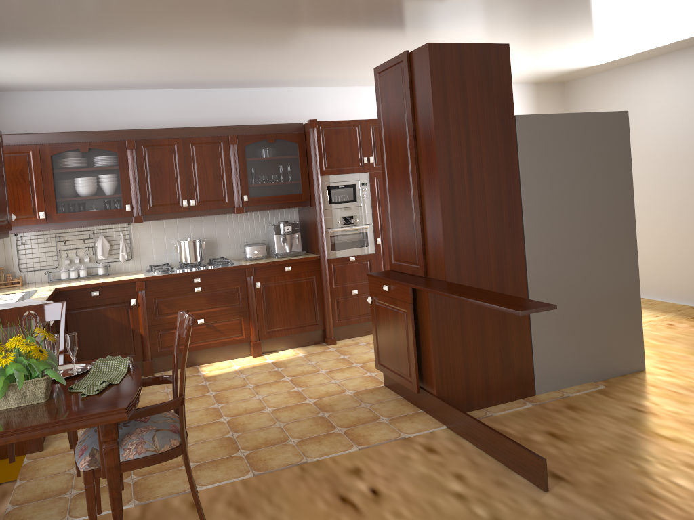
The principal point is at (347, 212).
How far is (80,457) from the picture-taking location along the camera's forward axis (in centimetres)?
206

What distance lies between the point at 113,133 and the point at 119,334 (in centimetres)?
164

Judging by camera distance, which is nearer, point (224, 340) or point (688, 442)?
point (688, 442)

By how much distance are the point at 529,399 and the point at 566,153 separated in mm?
1562

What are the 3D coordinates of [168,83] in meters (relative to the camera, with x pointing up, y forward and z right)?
(1.13, 5.26, -1.57)

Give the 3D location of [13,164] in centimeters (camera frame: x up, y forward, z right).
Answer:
(37, 466, -260)

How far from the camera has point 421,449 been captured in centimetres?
314

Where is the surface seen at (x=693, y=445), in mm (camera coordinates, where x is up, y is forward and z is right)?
(-1141, 2931, 1696)

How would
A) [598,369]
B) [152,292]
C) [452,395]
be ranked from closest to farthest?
[452,395] < [598,369] < [152,292]

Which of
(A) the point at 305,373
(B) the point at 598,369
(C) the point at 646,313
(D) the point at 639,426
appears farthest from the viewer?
(C) the point at 646,313

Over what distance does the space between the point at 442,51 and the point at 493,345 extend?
5.85 ft

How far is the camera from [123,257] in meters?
5.32

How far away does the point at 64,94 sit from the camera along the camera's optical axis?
5206 millimetres

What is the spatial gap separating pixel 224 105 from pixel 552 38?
9.77 feet

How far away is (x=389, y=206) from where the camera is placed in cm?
411

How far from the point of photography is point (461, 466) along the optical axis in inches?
114

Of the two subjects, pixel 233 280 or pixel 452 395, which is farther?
pixel 233 280

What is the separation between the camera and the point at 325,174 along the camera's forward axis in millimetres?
5463

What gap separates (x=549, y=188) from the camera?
3.77 m

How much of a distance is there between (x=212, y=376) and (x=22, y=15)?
9.50 feet

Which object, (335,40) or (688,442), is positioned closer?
(688,442)

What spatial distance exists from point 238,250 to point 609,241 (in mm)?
3313

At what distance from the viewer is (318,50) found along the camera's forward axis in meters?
4.50
